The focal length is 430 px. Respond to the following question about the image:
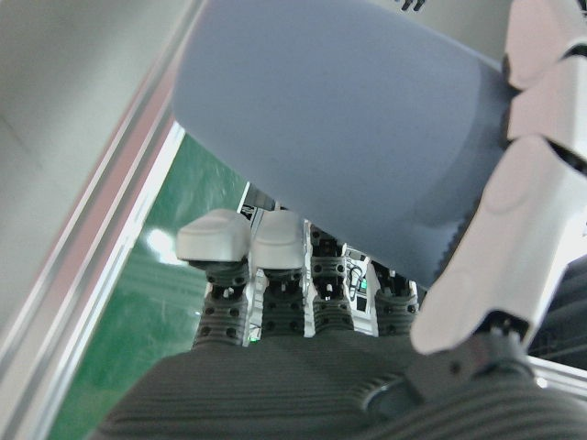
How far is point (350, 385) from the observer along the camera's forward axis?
0.268ft

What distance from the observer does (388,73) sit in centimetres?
10.0

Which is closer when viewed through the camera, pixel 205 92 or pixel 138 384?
pixel 138 384

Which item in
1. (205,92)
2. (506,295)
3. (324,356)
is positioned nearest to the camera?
(506,295)

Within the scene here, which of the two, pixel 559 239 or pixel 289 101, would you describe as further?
pixel 289 101

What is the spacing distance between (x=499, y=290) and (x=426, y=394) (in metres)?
0.021

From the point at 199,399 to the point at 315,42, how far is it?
0.083 m

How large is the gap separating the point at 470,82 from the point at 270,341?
0.075 m

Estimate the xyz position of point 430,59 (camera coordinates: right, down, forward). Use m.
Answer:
(0.032, -0.039, 0.101)

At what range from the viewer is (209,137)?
0.392ft

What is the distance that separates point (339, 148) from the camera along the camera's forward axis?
104 millimetres

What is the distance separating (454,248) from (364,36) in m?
0.055

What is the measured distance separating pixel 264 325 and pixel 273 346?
7.6 cm

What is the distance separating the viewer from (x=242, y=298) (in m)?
0.170

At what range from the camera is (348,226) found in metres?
0.118

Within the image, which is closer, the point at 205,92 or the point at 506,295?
the point at 506,295

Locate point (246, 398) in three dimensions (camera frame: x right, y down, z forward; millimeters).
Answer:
(-9, 33, 80)

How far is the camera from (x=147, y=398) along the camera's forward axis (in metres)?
0.081

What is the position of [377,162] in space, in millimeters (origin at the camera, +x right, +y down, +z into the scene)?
(20, -15, 103)

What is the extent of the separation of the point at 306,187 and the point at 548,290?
62mm

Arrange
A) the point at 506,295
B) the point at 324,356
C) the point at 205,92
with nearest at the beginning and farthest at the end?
the point at 506,295 → the point at 324,356 → the point at 205,92

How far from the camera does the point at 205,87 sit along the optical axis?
0.365 ft

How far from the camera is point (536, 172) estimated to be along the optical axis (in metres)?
0.069
